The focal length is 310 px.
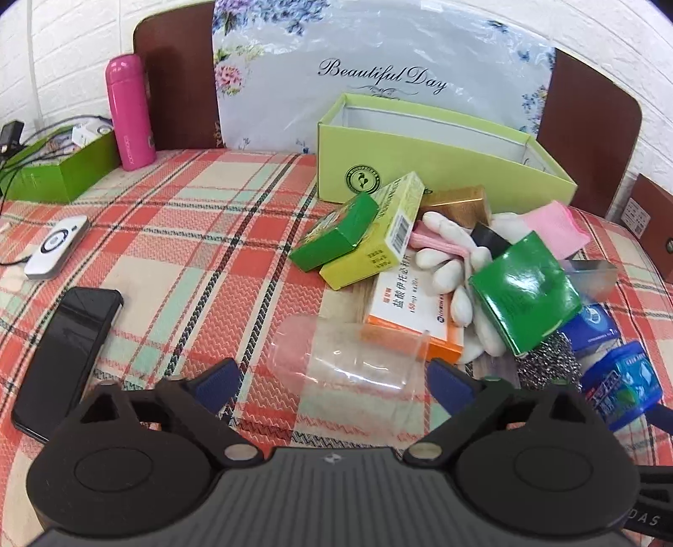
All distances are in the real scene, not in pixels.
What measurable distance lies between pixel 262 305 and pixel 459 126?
13.86 inches

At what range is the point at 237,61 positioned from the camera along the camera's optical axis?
13.47 inches

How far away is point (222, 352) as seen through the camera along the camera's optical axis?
20.0 cm

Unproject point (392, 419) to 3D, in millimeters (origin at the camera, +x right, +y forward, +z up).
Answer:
(36, 173, -81)

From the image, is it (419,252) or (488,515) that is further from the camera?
(419,252)

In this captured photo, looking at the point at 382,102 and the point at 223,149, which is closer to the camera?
the point at 382,102

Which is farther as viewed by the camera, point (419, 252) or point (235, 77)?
point (235, 77)

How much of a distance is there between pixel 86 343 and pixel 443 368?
24.0 centimetres

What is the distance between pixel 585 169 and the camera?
0.358m

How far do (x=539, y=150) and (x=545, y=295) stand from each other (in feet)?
0.862

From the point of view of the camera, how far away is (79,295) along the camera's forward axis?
211mm

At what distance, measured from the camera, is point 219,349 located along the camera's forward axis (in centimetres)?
20.1

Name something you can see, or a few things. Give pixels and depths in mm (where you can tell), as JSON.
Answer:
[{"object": "plaid bed cover", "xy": [190, 261], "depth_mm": 257}, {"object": "plaid-covered bed", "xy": [176, 236], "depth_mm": 279}, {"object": "dark brown headboard", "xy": [176, 84], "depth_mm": 374}, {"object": "white brick wall", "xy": [63, 42]}, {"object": "plaid red-and-mint bedspread", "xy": [201, 236], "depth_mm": 280}]

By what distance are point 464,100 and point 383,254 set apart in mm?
306

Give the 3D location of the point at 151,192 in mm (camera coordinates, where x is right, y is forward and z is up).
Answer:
(-228, 336, 116)

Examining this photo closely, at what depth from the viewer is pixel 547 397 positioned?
0.239 feet

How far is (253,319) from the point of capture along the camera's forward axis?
22.1 centimetres

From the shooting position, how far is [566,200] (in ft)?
0.842
